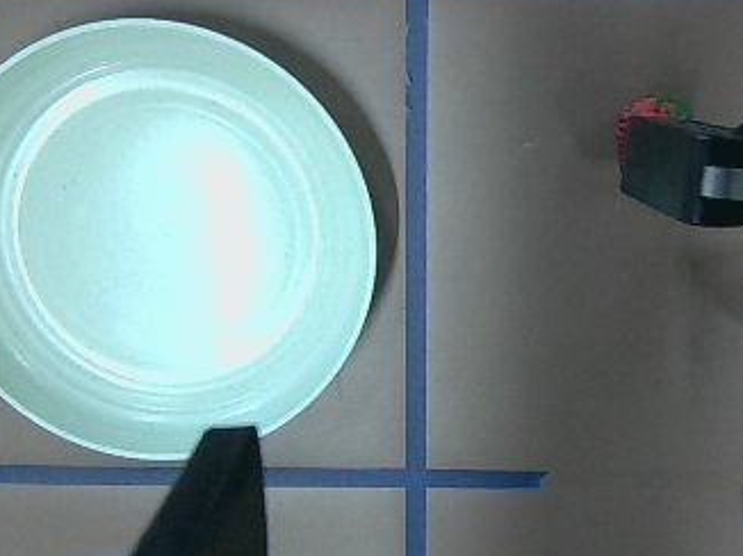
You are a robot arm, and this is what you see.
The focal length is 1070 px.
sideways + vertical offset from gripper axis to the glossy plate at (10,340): Left: 24.5 centimeters; down: 9.5 centimeters.
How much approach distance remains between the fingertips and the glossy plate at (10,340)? 31.2 centimeters.
